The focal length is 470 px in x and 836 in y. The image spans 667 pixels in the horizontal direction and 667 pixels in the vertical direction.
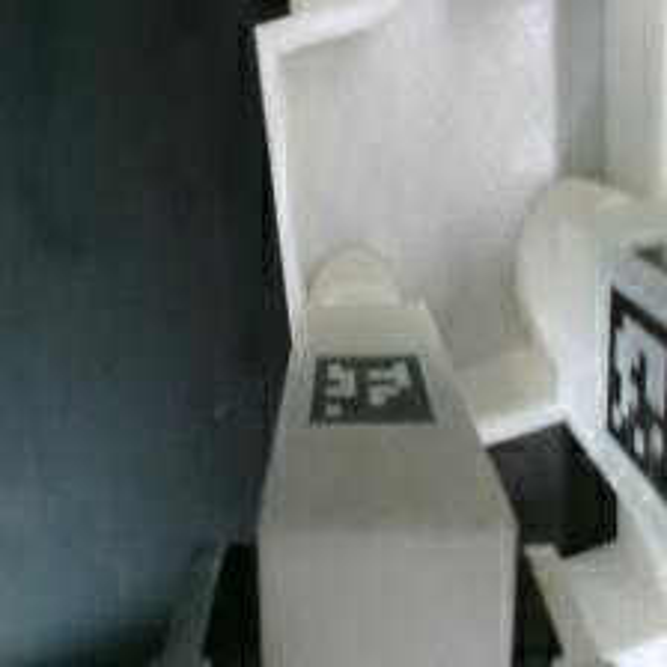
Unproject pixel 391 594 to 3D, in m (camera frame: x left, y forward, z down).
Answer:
(-0.007, 0.063, 0.020)

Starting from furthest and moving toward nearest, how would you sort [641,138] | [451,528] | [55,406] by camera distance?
[55,406]
[641,138]
[451,528]

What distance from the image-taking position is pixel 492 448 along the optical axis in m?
0.163

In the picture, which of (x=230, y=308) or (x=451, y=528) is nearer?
(x=451, y=528)

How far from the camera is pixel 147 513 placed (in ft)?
0.525

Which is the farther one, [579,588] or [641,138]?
[579,588]

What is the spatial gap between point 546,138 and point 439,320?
4.5cm

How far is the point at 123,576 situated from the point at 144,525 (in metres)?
0.014

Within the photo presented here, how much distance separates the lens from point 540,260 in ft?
0.444

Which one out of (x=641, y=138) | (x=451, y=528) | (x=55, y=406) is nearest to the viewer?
(x=451, y=528)

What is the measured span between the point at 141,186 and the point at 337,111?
0.198ft

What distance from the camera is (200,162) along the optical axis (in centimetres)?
14.2

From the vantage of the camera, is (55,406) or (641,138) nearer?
(641,138)

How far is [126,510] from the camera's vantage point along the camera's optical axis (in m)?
0.160

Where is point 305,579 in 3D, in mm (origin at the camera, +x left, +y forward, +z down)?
(4, 62, 19)

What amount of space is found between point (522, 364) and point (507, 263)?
0.019 meters

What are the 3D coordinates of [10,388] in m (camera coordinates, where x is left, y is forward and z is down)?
(0.105, 0.151, 0.011)

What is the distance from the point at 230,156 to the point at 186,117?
0.046ft

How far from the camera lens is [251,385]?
154mm

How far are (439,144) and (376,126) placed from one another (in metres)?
0.019

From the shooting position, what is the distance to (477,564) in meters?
0.062

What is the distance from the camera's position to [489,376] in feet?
0.484

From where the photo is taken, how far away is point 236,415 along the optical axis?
156mm
